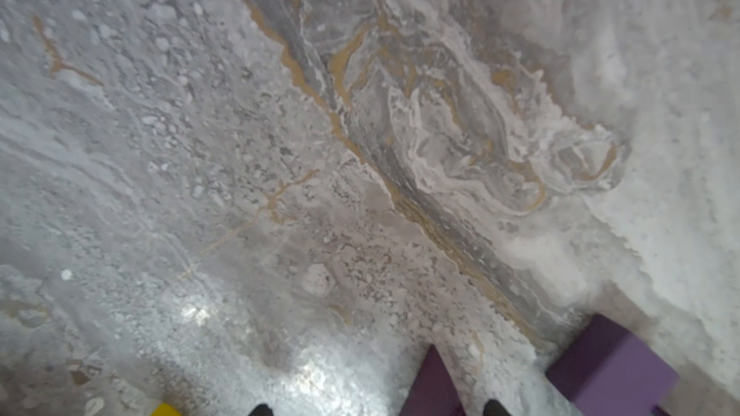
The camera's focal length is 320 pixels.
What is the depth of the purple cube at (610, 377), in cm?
10.1
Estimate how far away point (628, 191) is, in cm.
10.7
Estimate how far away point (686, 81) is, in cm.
10.1
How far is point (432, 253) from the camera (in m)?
0.10
